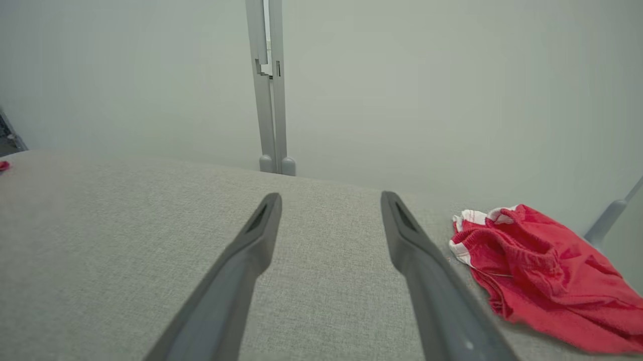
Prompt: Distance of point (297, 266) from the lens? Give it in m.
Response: approximately 0.253 metres

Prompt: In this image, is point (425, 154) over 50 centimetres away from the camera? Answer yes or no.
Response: yes

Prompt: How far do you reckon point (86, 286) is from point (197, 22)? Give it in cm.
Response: approximately 60.2 centimetres

